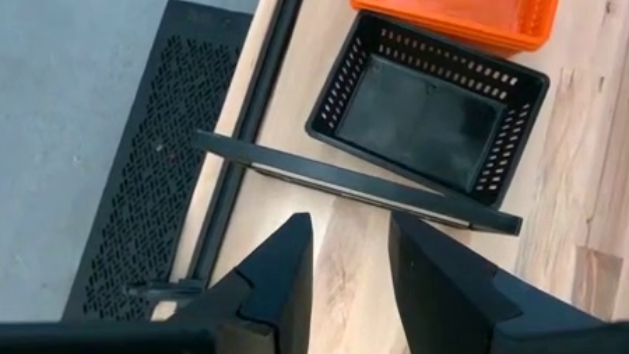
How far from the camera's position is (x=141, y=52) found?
144.1 cm

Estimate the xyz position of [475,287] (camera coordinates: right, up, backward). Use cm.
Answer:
(2.4, -1.7, -6.9)

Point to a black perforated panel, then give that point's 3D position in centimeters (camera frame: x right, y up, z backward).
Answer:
(157, 179), at (-26.8, -0.4, -76.7)

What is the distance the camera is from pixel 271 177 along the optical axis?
456 millimetres

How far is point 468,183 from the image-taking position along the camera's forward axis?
1.285ft

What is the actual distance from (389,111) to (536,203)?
0.165 metres

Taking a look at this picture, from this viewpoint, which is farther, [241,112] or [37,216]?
[37,216]

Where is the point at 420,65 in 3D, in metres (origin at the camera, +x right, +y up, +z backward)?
(0.092, 0.098, -0.394)

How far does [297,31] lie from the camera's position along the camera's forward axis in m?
0.437

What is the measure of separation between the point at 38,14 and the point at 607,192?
1.744 metres

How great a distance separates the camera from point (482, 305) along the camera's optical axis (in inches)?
2.52

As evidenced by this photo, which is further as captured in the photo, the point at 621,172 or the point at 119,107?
the point at 119,107

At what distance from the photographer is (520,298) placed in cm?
6.6

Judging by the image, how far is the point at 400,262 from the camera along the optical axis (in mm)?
96

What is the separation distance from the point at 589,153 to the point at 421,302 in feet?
1.380

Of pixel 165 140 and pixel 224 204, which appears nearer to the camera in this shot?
pixel 224 204

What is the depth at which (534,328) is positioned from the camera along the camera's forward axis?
0.057m

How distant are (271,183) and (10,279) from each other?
4.369 feet
